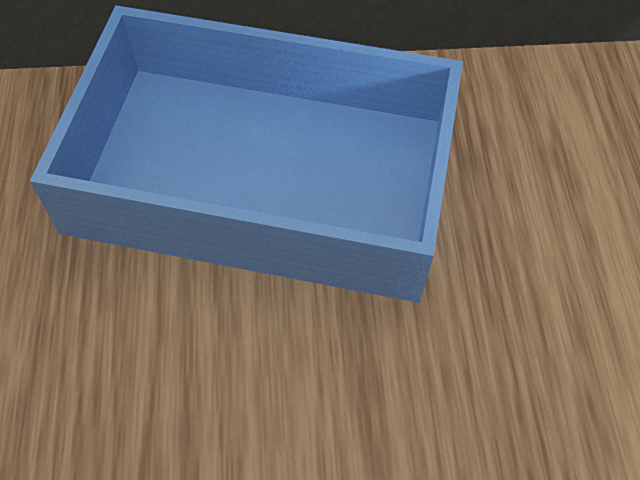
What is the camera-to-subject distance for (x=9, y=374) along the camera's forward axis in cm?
22.7

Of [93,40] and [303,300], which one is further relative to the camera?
[93,40]

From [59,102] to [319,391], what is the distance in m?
0.15

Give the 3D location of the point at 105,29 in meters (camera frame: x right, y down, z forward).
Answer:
(-0.073, -0.071, 0.257)

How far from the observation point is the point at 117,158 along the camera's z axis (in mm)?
264

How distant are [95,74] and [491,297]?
0.483ft

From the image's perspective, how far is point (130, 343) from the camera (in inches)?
9.15

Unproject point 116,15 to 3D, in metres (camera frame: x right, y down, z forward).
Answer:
(-0.070, -0.077, 0.260)

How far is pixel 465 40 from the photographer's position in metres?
0.42

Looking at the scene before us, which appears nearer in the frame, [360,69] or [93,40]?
[360,69]

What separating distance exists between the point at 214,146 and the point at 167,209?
51 mm

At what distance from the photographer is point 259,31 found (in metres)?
0.26

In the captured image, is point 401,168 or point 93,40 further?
point 93,40

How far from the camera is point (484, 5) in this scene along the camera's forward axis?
0.40 m

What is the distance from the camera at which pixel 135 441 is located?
21.7 centimetres

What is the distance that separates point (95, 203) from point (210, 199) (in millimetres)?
41

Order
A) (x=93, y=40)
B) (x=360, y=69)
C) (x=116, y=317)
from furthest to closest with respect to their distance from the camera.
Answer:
(x=93, y=40), (x=360, y=69), (x=116, y=317)

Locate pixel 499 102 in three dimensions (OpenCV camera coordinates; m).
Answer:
(0.067, -0.051, 0.283)

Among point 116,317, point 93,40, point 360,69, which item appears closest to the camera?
point 116,317

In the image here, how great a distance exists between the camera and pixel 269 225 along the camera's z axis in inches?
8.60

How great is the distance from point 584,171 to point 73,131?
0.17 meters

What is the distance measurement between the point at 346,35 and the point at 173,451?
0.872 ft

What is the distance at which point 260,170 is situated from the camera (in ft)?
0.86
